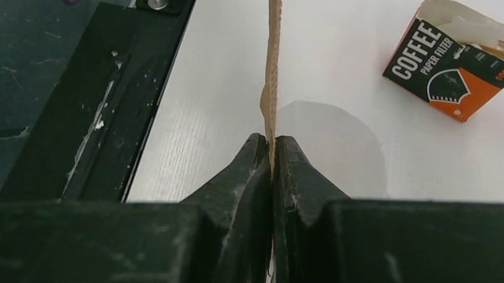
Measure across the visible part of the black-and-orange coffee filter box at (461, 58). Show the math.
True span ≈ 13.8 cm
Opposite edges: (435, 107), (485, 16)
Span in the image = √((485 − 435)² + (107 − 16)²) = 104 px
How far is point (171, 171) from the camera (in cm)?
44.9
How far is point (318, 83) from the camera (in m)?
0.527
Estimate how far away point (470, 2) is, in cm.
63.3
